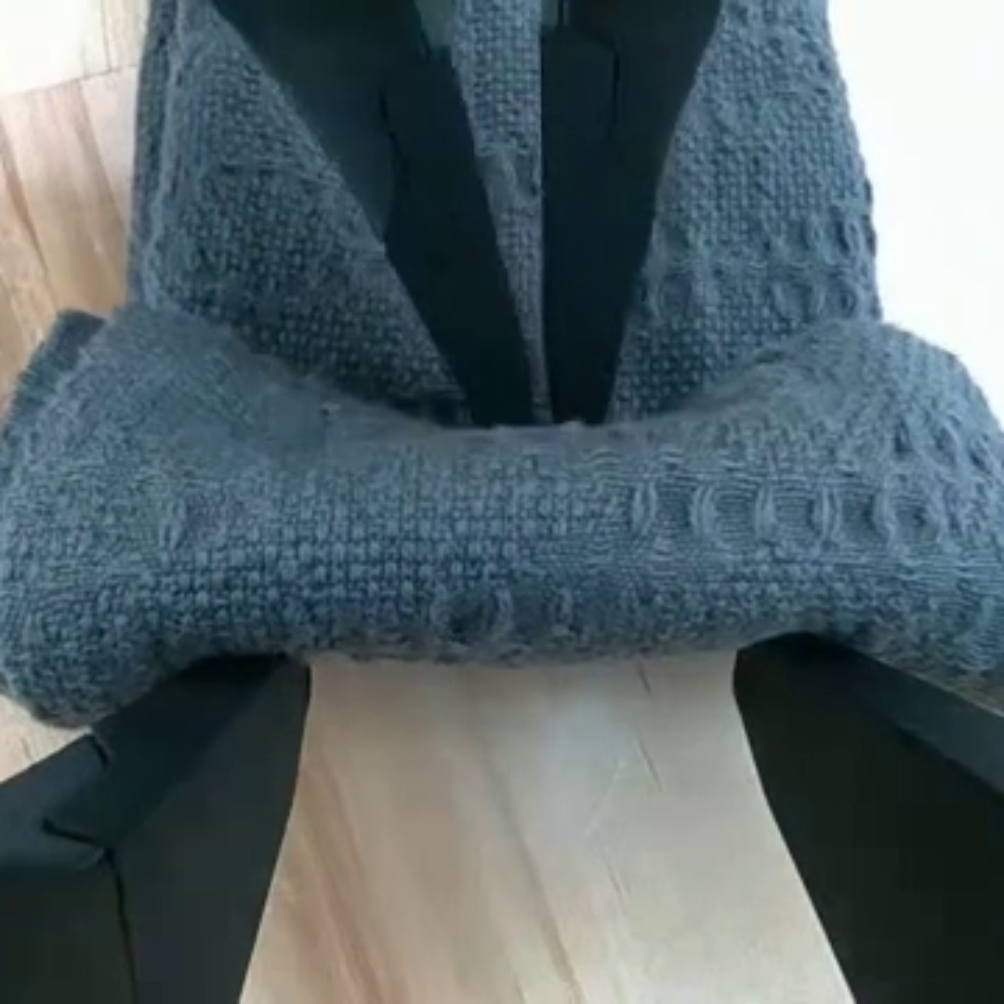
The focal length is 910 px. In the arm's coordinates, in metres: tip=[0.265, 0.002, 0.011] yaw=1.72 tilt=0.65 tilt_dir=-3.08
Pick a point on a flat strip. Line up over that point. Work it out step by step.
Flat strip: pixel (257, 193)
Going straight down, the gripper lands at: (536, 658)
Offset right in the image ≈ -0.034 m
Offset up in the image ≈ 0.054 m
Image right, in the arm's axes = (cos(yaw), sin(yaw)) = (cos(1.72), sin(1.72)) = (-0.149, 0.989)
Image up, in the arm's axes = (-sin(yaw), cos(yaw)) = (-0.989, -0.149)
Move = offset right × image right + offset up × image up = -0.034 × (-0.149, 0.989) + 0.054 × (-0.989, -0.149) = (-0.048, -0.042) m
New position = tip + move = (0.265, 0.002) + (-0.048, -0.042) = (0.217, -0.040) m
Length of the move = √((-0.048)² + (-0.042)²) = 0.064 m
Already lined up (within 0.02 m)? 0.064 ≥ 0.02, so no
